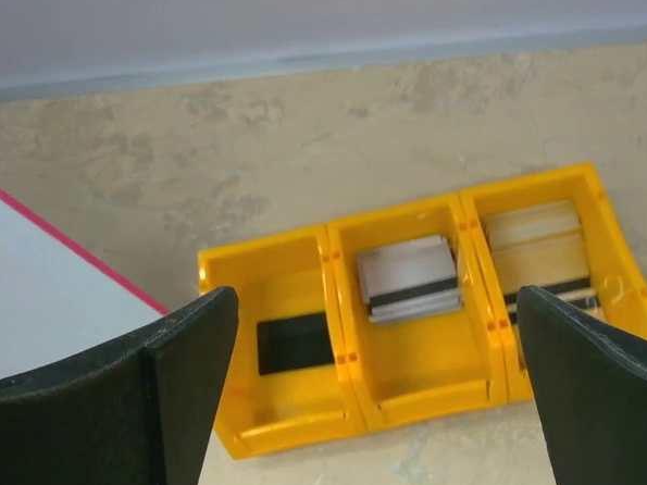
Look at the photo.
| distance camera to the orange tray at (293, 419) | 41 cm |
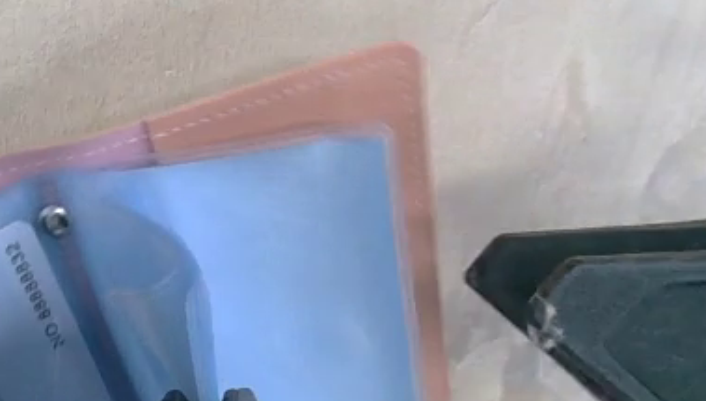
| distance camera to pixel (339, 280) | 20 cm |
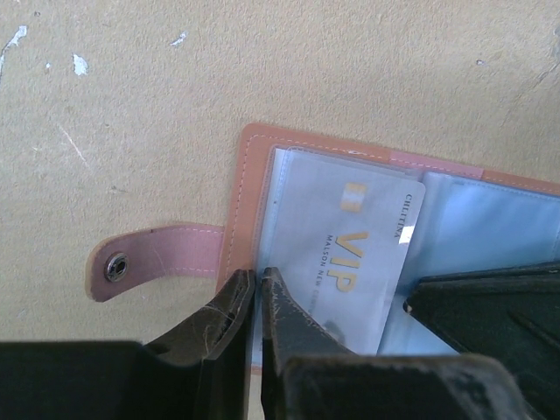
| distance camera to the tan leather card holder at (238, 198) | 15 cm |
